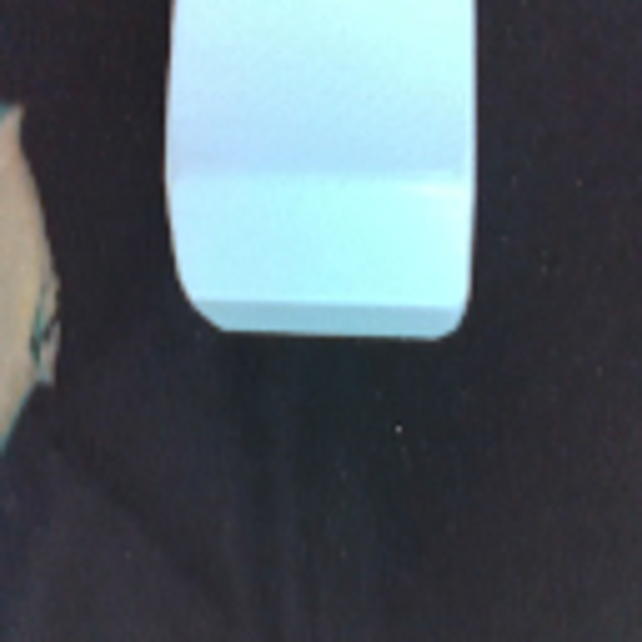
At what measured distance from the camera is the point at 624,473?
0.722 feet

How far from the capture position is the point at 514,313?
0.186 m

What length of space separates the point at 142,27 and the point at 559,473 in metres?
0.172

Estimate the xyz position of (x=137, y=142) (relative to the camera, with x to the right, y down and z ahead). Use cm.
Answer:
(-4.5, -3.4, 15.3)

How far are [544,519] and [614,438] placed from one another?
34 millimetres

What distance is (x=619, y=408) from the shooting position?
20.6 cm

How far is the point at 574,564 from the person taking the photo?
240 millimetres

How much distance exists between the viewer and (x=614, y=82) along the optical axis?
0.157 m

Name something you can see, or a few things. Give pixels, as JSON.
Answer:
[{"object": "smooth shaker", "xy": [323, 163]}]

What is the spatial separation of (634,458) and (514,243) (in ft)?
0.284

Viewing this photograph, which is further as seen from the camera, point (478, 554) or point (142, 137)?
point (478, 554)

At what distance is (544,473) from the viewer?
0.713 ft

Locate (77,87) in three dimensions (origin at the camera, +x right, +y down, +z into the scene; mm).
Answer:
(-58, -43, 146)

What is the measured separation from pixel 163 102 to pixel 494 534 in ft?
0.536

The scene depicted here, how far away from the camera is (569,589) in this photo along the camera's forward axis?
0.806 ft

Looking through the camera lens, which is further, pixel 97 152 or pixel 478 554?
pixel 478 554

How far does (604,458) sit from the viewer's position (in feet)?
0.710
